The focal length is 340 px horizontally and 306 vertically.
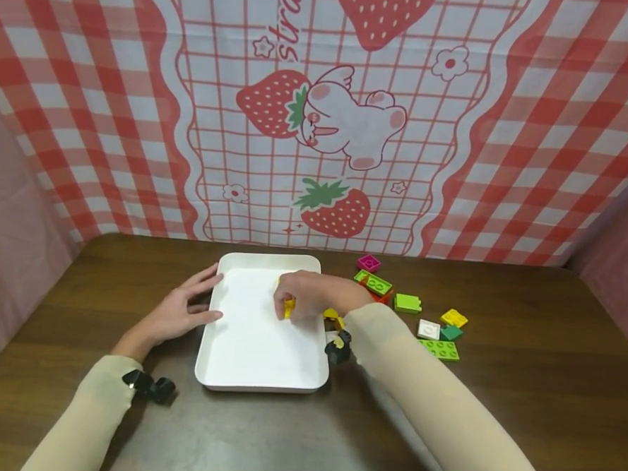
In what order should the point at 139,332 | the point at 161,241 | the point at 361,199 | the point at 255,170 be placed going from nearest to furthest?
the point at 139,332
the point at 255,170
the point at 361,199
the point at 161,241

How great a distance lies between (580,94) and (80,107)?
2.379ft

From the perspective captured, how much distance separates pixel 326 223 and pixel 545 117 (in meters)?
0.378

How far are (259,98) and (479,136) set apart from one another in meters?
0.338

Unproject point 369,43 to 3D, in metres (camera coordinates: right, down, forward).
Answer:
(0.070, -0.271, 0.446)

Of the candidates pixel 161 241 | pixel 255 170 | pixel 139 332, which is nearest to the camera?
pixel 139 332

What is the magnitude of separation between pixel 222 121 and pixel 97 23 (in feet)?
0.642

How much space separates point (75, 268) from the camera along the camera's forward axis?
2.004 feet

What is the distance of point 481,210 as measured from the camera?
2.133 ft

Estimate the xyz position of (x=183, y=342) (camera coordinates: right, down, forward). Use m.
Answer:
(-0.209, 0.189, 0.531)

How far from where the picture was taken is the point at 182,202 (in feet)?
2.058

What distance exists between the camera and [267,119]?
509 millimetres

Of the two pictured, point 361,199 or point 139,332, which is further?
point 361,199

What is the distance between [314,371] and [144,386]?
0.234 metres

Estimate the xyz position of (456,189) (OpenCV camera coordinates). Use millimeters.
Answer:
(247, -90, 623)

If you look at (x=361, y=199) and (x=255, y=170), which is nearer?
(x=255, y=170)

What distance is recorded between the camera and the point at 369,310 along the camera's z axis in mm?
425

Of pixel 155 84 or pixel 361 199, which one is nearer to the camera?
pixel 155 84

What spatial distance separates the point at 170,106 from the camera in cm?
49.0

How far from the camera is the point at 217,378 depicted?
475 millimetres

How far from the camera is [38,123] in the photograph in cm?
50.8

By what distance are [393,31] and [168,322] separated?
522mm

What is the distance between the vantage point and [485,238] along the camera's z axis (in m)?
0.698
